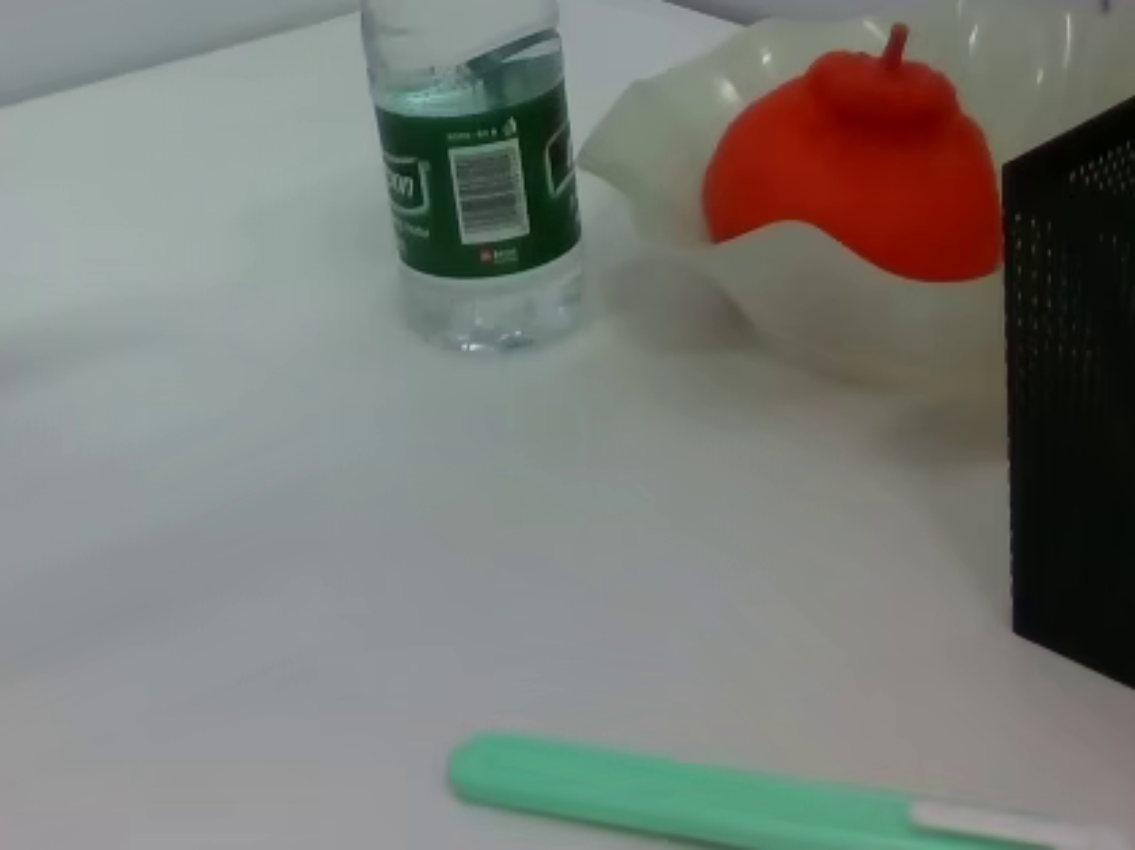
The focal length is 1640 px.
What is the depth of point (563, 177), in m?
0.505
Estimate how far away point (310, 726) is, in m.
0.370
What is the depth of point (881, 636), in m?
0.368
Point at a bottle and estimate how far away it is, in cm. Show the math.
Location: (471, 77)
Endpoints: (368, 71), (559, 47)
Size in pixels = √((559 − 368)² + (71 − 47)²) = 193 px
Real size ≈ 5.8 cm
Distance = focal length × real size / size in pixels = 1640 × 5.8 / 193 = 49.3 cm
